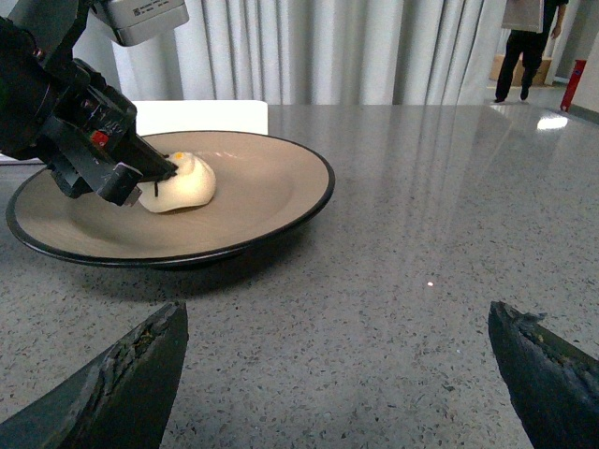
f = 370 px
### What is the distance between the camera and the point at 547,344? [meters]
~0.080 m.

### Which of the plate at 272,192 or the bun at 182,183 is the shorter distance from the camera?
The bun.

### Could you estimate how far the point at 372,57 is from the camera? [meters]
~0.664 m.

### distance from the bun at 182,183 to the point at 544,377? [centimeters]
~23.6 cm.

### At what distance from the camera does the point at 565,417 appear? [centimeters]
~7.4 cm.

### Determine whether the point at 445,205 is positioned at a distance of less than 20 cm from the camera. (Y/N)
N.

